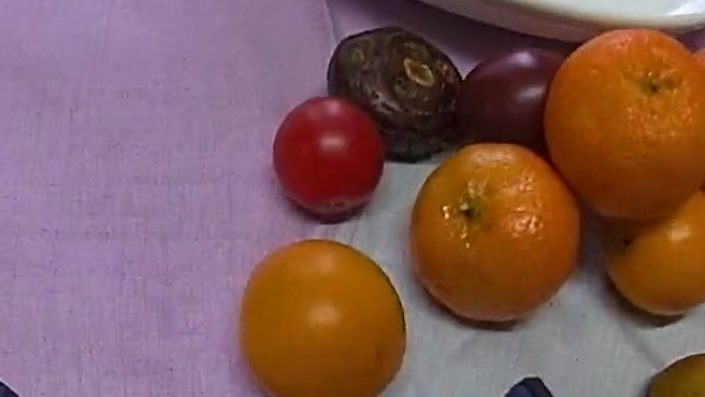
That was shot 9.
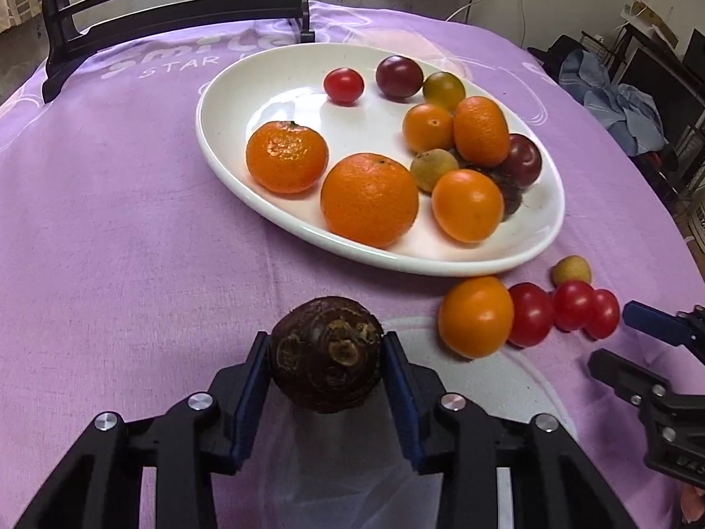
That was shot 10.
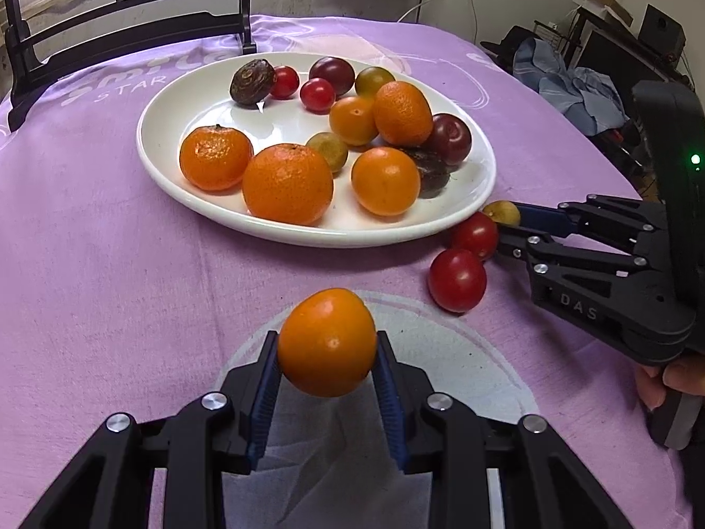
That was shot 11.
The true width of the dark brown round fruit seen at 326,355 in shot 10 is 0.038m.
